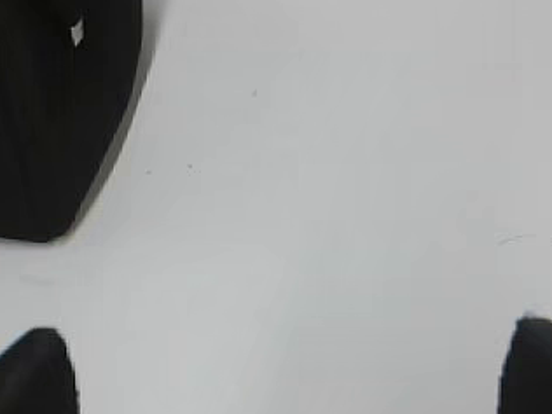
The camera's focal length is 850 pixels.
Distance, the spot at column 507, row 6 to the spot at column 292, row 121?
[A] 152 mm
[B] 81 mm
[A]
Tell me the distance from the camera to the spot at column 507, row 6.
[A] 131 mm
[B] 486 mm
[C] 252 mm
[B]
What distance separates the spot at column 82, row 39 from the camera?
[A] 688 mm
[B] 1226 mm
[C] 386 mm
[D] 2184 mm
[C]
